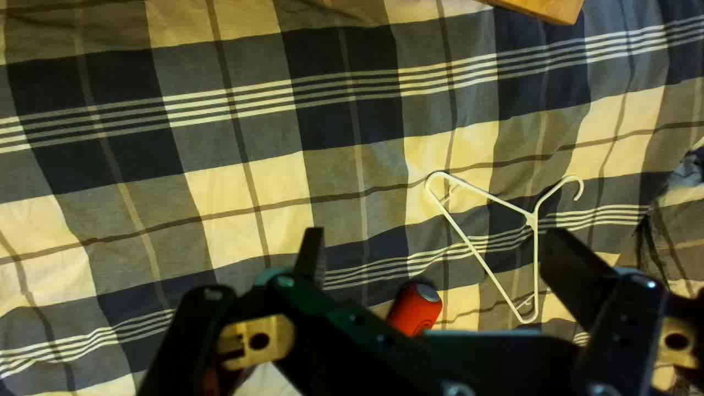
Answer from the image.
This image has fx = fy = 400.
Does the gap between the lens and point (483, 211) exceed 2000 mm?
Nope

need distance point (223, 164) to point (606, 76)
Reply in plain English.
Best guess: 596 mm.

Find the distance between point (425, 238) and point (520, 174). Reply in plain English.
They're about 189 mm apart.

